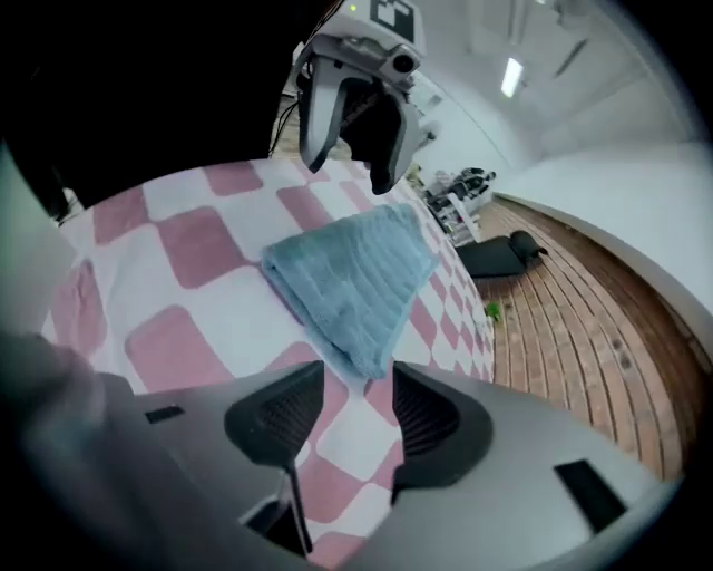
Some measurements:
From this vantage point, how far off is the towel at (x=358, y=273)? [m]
0.209 metres.
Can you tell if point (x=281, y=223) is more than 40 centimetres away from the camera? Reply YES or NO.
NO.
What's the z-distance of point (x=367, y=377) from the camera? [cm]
17.1 centimetres.
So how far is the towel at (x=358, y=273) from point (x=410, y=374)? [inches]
5.5 inches.
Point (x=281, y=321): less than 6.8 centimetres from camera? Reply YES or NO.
NO.
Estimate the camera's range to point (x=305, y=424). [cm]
8.9 centimetres.
